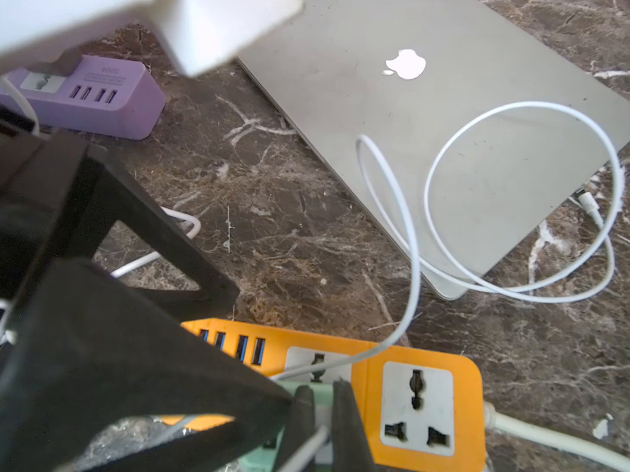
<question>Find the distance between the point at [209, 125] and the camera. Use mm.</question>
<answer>249 mm</answer>
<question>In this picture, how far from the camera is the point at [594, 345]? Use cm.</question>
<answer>16.9 cm</answer>
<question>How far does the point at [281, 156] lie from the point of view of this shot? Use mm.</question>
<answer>233 mm</answer>
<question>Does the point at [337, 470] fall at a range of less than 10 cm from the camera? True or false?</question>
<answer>true</answer>
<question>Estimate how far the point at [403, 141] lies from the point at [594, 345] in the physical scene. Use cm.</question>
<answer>16.9 cm</answer>
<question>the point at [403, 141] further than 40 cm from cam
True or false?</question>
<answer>false</answer>
